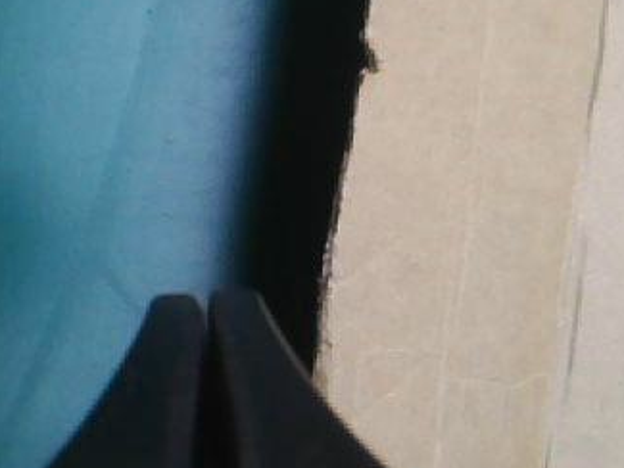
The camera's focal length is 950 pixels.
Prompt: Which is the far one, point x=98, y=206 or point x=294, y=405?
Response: point x=98, y=206

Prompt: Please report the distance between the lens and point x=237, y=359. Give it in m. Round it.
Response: 0.10 m

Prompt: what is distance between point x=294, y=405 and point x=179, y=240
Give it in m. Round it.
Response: 0.15 m

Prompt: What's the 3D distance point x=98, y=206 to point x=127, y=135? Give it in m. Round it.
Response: 0.02 m

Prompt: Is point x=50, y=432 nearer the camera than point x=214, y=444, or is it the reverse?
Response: point x=214, y=444

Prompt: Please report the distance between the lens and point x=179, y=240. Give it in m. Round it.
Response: 0.24 m

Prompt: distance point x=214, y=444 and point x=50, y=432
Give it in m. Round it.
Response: 0.14 m

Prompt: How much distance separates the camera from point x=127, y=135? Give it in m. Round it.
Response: 0.23 m

